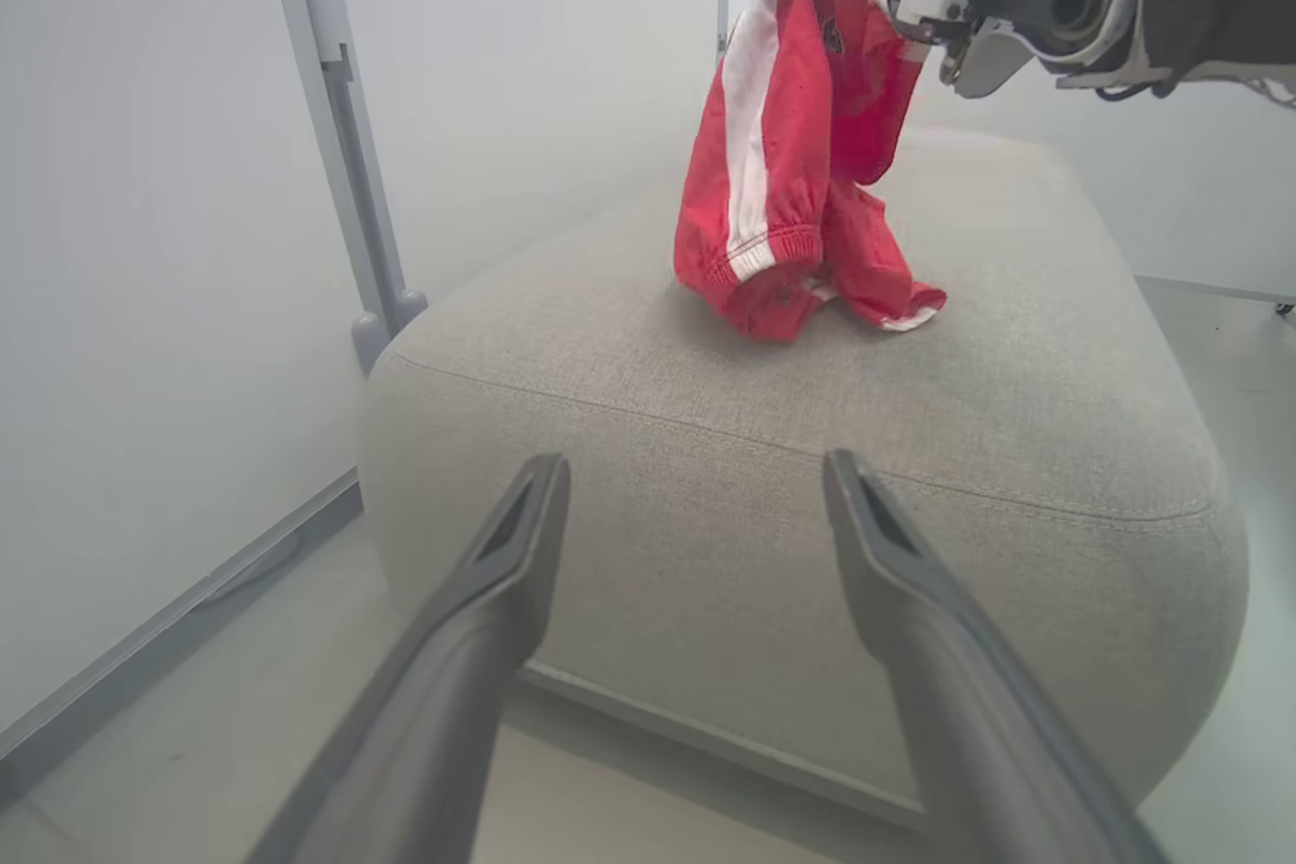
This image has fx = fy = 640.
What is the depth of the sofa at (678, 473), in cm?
39.8
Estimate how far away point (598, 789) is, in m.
0.516
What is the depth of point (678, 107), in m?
1.277
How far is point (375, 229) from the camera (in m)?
0.706
